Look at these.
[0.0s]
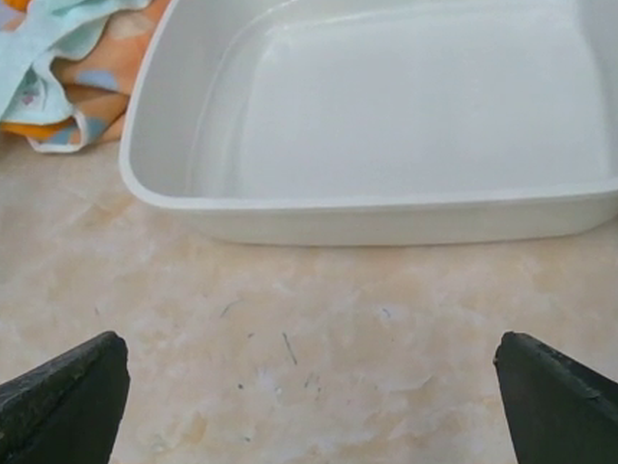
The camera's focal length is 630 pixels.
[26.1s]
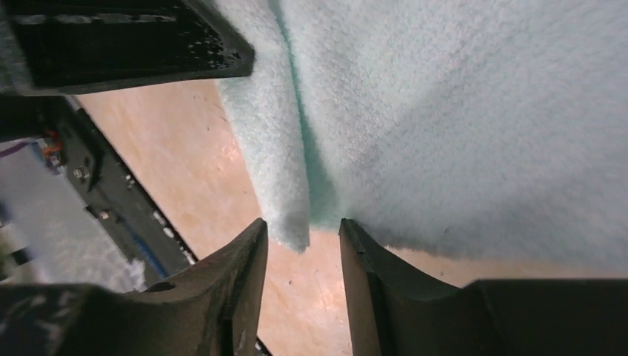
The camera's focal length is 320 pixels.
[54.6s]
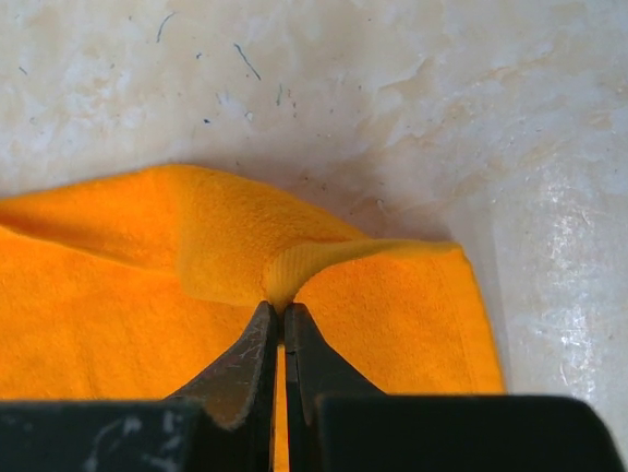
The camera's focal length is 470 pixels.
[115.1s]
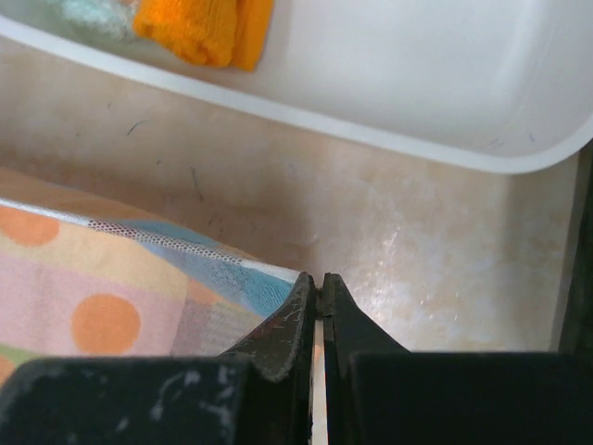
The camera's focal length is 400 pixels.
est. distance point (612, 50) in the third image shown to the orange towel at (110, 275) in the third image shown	281 millimeters
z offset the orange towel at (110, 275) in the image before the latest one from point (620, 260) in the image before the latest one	62 millimeters
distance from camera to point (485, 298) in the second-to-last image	233 millimeters
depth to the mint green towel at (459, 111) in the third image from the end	123 millimeters
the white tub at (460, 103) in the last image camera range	266 millimeters
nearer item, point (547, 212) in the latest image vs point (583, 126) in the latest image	point (583, 126) in the latest image
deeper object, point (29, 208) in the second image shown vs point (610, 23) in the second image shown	point (29, 208) in the second image shown
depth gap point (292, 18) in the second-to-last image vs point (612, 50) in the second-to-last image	34 millimeters
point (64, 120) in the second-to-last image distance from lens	285 millimeters
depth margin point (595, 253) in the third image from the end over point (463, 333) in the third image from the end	78 millimeters
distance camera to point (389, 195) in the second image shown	155 millimeters
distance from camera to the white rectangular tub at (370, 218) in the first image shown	366 millimeters
